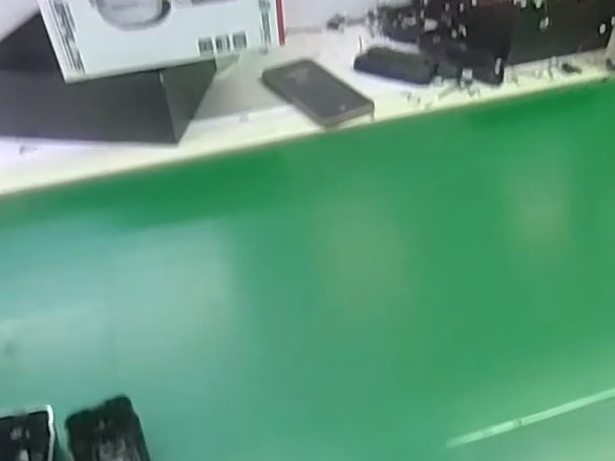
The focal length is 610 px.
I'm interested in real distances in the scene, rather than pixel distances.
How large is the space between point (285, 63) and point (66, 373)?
0.496m

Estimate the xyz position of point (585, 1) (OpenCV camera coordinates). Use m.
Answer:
(0.346, -0.286, 0.757)

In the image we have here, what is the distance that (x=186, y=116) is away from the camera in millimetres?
715

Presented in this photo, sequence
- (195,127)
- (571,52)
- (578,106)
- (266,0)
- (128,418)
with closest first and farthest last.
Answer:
(128,418), (266,0), (195,127), (571,52), (578,106)

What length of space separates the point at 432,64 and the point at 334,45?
0.166 m

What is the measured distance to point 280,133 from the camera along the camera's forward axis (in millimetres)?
707

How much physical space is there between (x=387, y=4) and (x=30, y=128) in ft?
1.759

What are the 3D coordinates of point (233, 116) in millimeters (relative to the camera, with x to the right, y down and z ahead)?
(-89, -136, 728)

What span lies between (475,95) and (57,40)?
1.594 feet

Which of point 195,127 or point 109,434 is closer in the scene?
point 109,434

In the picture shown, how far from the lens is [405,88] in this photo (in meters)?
0.768

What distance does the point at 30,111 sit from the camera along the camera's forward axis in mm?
728

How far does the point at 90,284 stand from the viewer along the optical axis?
2.607 ft

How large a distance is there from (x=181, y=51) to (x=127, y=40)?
5.5cm

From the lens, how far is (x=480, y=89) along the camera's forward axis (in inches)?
30.03

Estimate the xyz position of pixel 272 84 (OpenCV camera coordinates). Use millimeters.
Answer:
(-45, -189, 786)

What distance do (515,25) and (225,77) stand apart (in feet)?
1.246

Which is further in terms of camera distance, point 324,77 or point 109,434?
point 324,77

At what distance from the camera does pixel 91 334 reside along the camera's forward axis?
2.612 ft

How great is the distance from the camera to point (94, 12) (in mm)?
599

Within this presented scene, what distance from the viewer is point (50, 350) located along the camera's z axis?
76.0 cm

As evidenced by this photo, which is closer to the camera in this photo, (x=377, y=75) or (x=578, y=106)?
(x=377, y=75)

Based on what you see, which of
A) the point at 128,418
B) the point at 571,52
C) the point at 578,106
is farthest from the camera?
the point at 578,106
